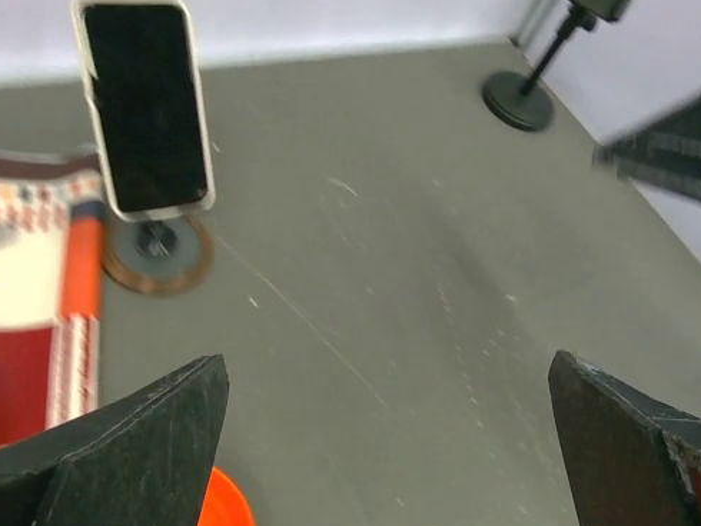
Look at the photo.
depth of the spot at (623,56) roughly 81.2 cm
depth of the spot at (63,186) roughly 50.6 cm
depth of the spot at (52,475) roughly 7.5 cm
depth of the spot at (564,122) roughly 82.1 cm
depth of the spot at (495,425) roughly 49.7 cm
